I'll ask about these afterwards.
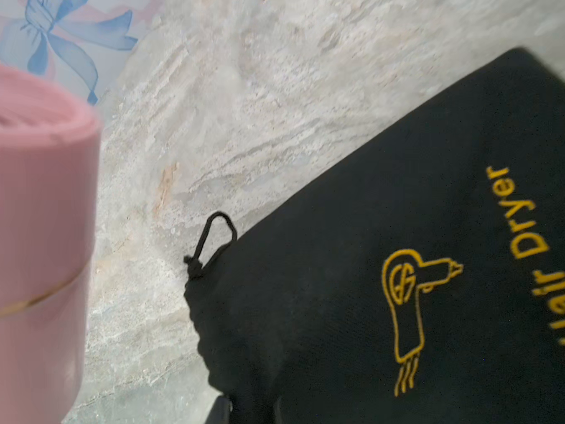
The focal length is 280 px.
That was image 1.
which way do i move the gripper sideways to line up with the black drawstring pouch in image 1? right
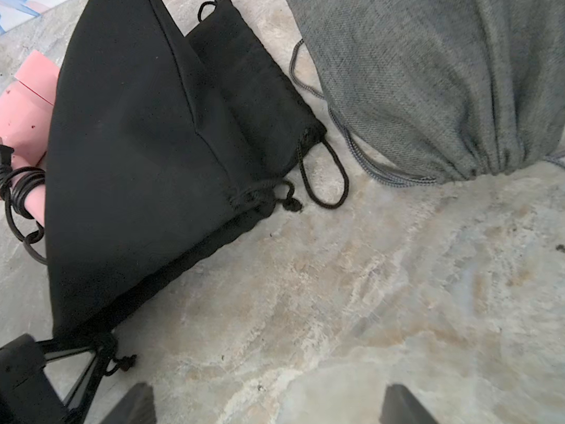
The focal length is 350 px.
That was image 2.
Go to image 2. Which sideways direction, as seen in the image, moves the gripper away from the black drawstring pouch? right
